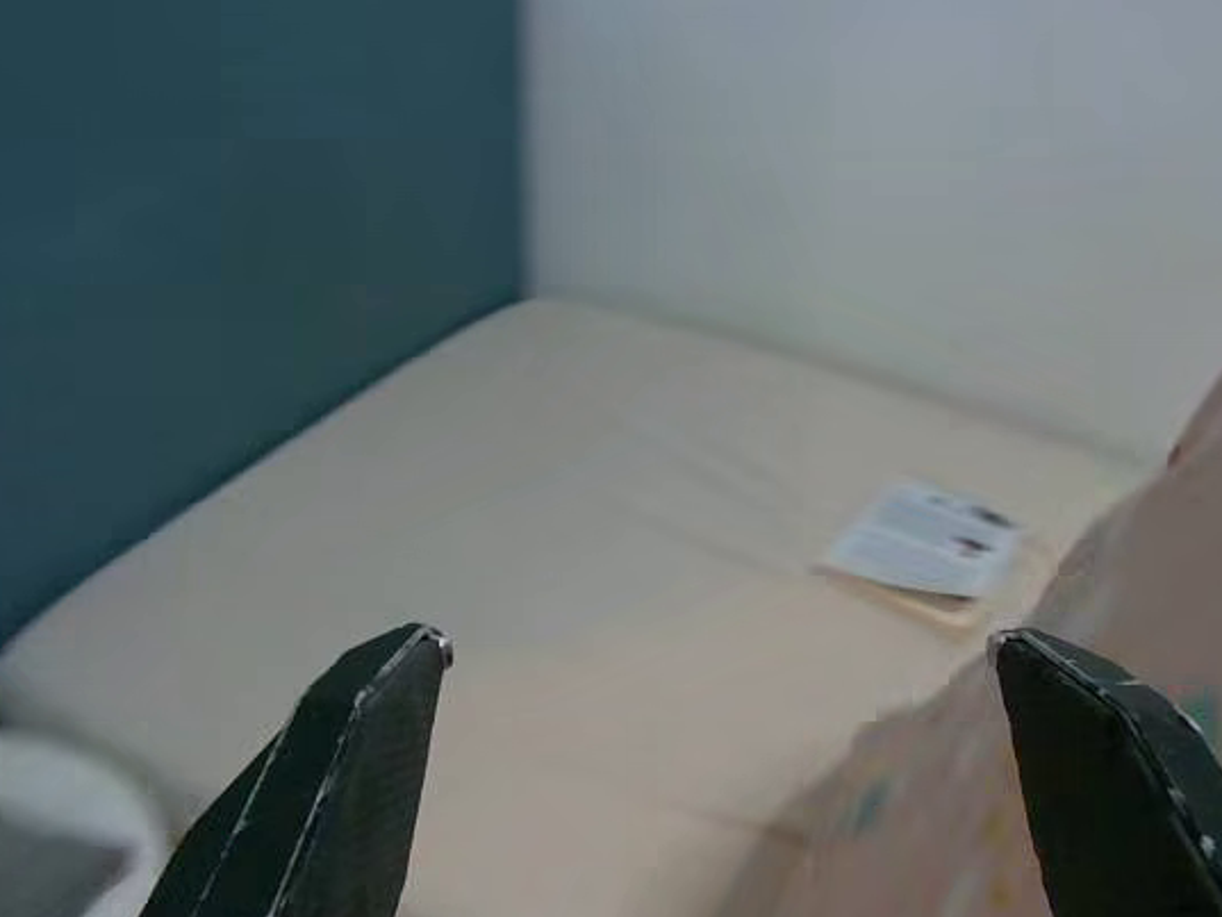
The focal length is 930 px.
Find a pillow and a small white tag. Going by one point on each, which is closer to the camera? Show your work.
Pillow: pixel (12, 881), depth ≈ 47.8 cm
Small white tag: pixel (927, 540), depth ≈ 87.8 cm
Depths: 47.8 < 87.8
Closer to the camera: pillow
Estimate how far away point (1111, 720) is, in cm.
8.5
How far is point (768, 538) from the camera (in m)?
0.867
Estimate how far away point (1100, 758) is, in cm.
8.7
